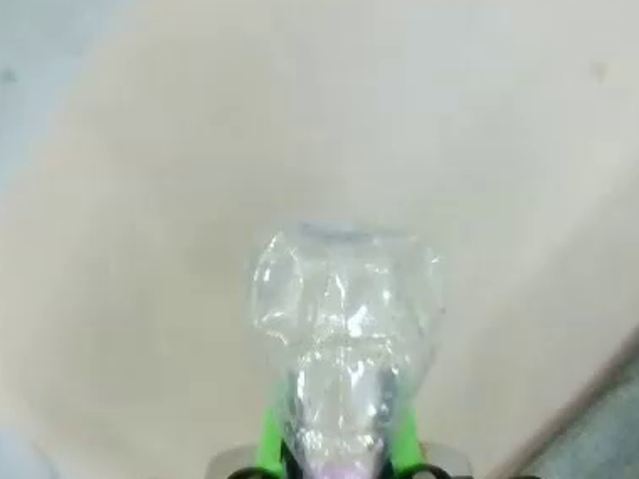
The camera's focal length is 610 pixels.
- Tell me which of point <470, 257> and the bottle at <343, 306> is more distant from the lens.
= point <470, 257>
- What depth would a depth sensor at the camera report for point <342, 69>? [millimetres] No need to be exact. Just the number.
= 240
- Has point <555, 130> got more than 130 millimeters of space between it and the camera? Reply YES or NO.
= YES.
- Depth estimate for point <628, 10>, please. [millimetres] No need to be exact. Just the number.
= 234
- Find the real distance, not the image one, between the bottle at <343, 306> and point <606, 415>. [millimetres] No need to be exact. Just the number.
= 188
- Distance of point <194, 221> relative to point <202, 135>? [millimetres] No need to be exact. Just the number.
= 37
